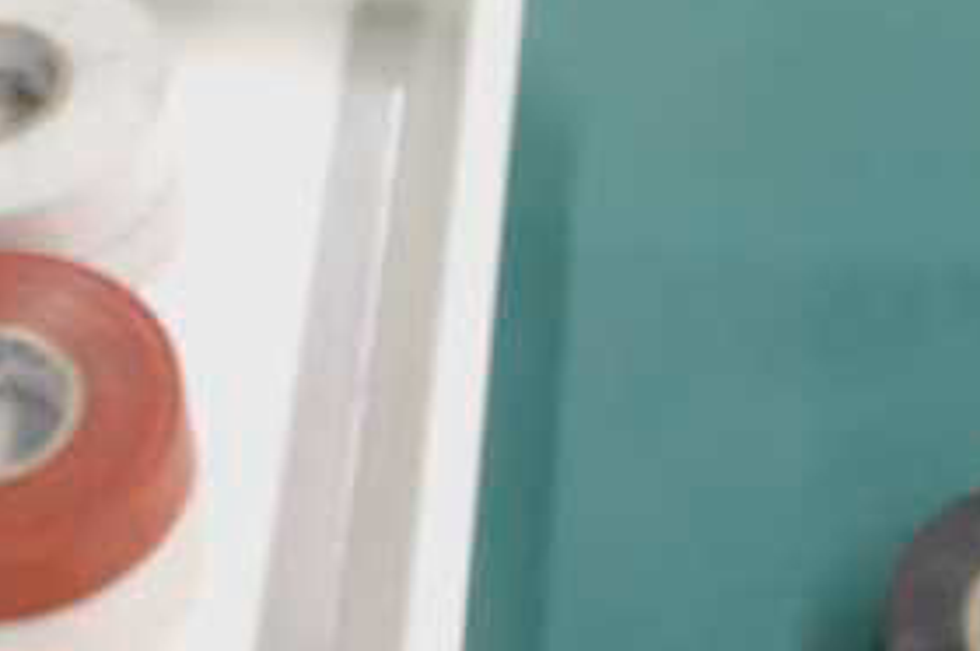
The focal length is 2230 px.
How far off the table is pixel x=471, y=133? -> 1.6 in
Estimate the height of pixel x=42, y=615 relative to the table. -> 0.0 in
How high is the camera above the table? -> 13.8 in
